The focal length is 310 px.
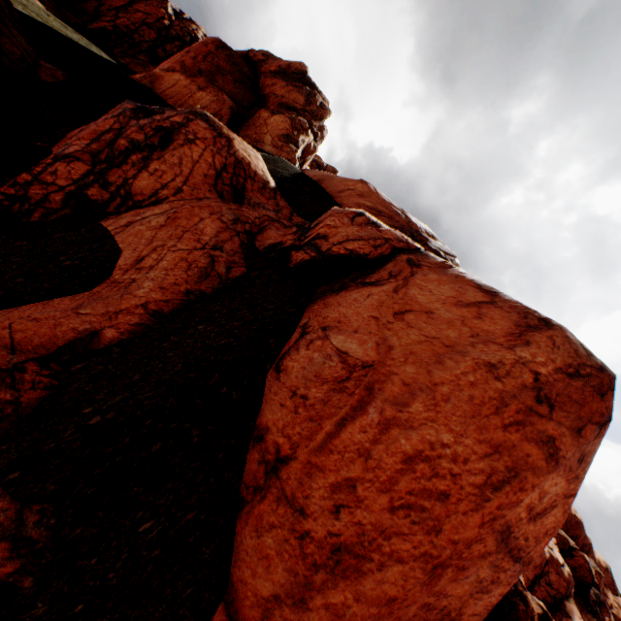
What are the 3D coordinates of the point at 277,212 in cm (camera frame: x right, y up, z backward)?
(-77, 224, -712)

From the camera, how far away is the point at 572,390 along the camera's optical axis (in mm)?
3283

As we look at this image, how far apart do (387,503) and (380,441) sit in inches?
21.3

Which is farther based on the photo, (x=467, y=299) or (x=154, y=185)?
(x=154, y=185)

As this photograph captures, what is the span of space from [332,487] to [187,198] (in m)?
6.02

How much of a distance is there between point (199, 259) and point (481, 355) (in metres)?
4.40

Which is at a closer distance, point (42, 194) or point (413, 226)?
point (42, 194)

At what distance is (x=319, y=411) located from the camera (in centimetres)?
359

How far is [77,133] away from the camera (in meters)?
8.62

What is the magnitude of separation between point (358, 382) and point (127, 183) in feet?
20.5

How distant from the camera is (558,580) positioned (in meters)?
30.5

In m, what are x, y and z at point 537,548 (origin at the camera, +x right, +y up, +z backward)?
(2.66, -2.80, -3.64)

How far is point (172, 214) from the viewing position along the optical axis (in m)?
6.13

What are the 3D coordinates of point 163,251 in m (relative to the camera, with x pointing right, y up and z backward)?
(-2.56, 1.02, -5.41)

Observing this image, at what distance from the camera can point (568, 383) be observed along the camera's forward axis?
10.8 ft

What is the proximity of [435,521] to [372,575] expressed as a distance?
2.51 ft

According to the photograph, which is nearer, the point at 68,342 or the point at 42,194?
the point at 68,342

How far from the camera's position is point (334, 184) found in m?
10.2

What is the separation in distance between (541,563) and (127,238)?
4405cm

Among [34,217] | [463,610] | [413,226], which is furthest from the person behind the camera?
[413,226]

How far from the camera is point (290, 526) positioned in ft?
10.2

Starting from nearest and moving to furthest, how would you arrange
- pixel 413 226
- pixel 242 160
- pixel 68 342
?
pixel 68 342 → pixel 242 160 → pixel 413 226

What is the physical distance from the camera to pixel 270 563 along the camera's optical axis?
119 inches
